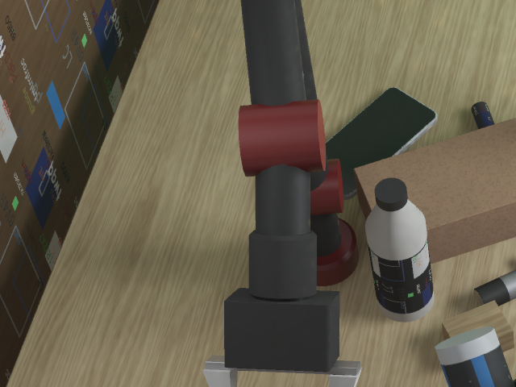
camera distance the phone located at x=379, y=134 minus the bottle located at x=399, y=254:
0.24 meters
the surface at x=417, y=79 observed depth:
1.85 meters
camera range to the surface at x=456, y=192:
1.67 meters
